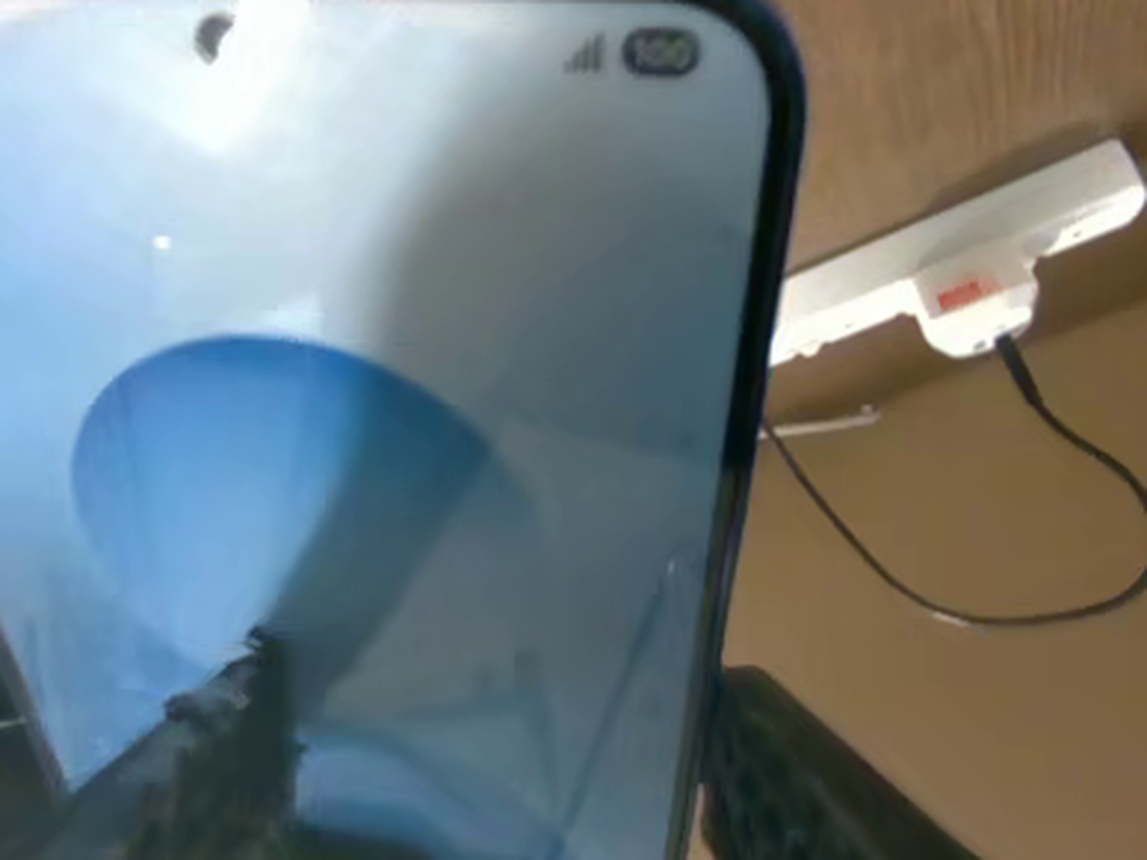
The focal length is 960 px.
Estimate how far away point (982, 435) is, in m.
0.790
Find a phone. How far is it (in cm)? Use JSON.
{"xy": [300, 226], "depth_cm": 6.6}
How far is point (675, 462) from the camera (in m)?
0.072
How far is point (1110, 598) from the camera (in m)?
0.726
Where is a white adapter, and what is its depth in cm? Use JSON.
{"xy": [944, 270], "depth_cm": 42.8}
